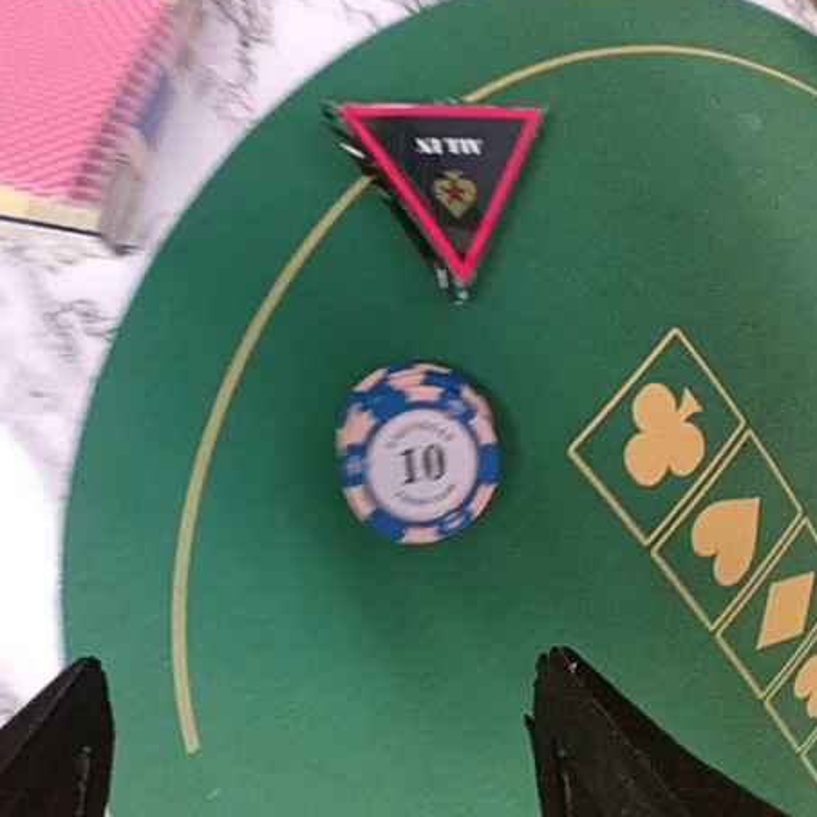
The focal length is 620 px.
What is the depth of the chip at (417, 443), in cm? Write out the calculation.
True span ~ 4.6 cm
Opposite edges: (417, 364), (417, 543)
Apparent span = 543 - 364 = 179 px
Distance = focal length * true span / apparent span = 620 * 4.6 / 179 = 15.9 cm
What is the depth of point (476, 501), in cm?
15.4
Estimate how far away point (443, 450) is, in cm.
15.5
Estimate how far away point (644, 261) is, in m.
0.177
